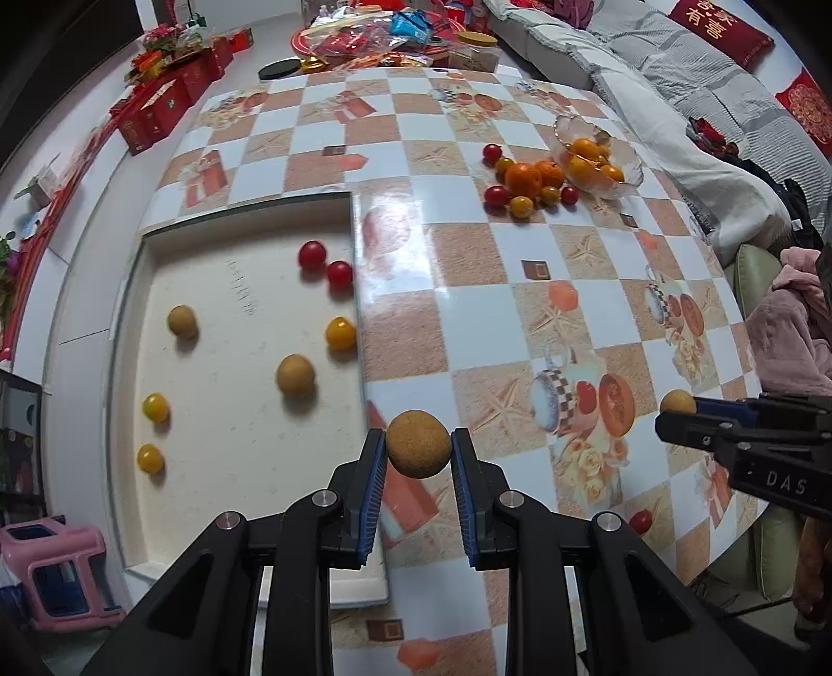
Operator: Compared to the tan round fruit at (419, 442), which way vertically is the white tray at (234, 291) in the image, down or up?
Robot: up
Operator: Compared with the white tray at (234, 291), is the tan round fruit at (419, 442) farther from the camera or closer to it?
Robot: closer
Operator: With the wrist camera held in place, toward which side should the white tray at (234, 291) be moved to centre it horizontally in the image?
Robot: right
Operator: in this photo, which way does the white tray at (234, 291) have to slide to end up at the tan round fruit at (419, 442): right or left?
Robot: right
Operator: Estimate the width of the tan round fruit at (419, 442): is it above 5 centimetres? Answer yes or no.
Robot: no
